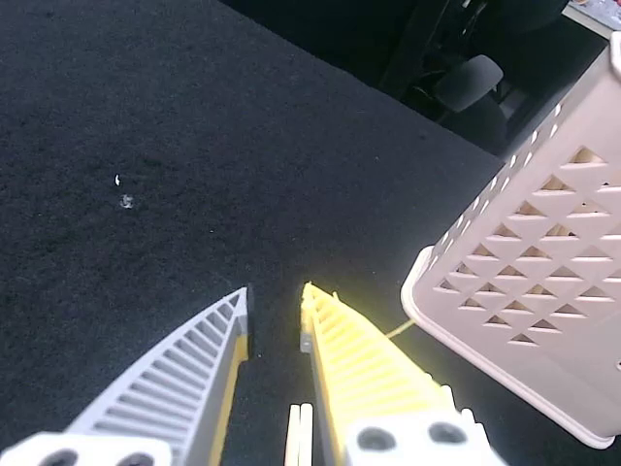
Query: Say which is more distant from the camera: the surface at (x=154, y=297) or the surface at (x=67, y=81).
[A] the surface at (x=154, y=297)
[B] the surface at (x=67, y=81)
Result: B
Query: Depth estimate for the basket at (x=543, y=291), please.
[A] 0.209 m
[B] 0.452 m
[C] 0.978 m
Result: A
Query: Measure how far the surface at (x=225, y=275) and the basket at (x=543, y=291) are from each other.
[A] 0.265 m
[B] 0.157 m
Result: B
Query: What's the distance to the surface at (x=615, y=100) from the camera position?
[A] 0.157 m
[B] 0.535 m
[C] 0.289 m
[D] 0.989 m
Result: A
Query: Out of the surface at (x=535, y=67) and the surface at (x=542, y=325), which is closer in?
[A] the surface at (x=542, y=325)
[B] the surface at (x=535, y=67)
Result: A
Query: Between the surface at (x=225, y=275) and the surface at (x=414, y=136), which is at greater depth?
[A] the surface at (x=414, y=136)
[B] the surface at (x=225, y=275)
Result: A
